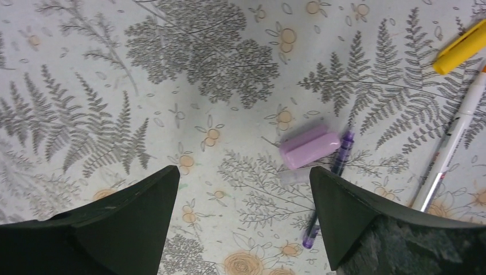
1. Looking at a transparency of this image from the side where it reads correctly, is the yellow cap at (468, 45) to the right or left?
right
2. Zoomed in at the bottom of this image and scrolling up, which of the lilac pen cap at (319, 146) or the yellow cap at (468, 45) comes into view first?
the lilac pen cap
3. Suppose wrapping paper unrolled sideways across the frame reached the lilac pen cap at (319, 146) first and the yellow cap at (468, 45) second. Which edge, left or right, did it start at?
left
